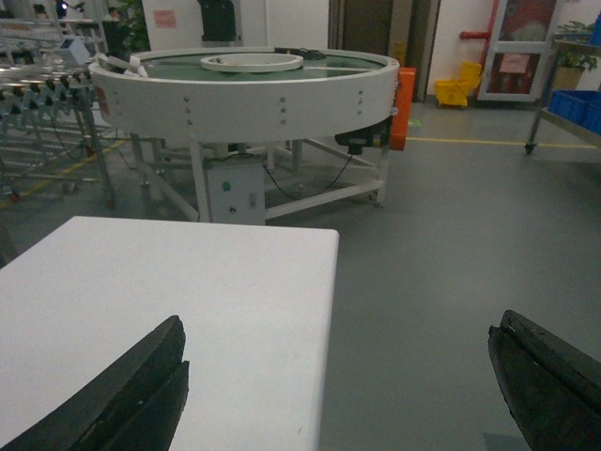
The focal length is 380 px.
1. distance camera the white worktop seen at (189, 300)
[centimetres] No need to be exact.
~50cm
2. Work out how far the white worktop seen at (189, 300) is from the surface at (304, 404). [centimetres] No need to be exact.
~22cm
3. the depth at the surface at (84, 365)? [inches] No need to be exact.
~16in
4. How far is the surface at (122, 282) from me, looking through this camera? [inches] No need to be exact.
~21in
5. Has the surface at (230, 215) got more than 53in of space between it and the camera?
yes
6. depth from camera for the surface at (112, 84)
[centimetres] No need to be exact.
~162cm
